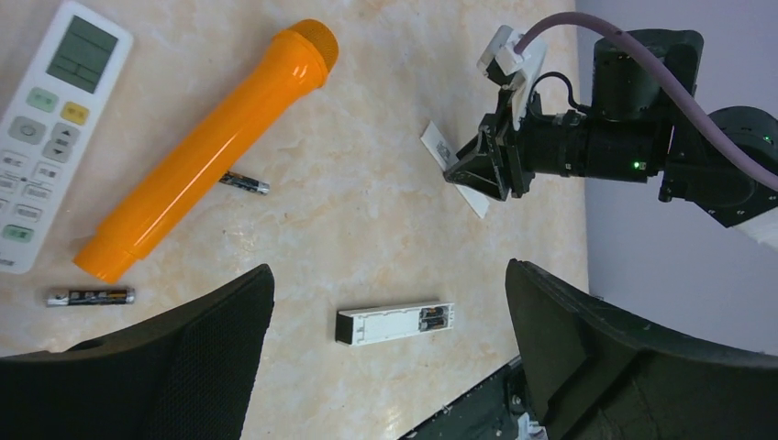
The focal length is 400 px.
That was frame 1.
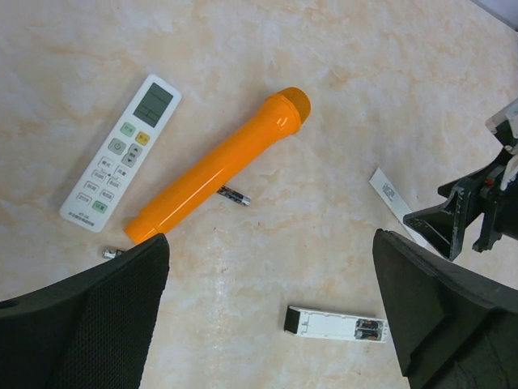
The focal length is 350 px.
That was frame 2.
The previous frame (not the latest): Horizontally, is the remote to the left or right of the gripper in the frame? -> left
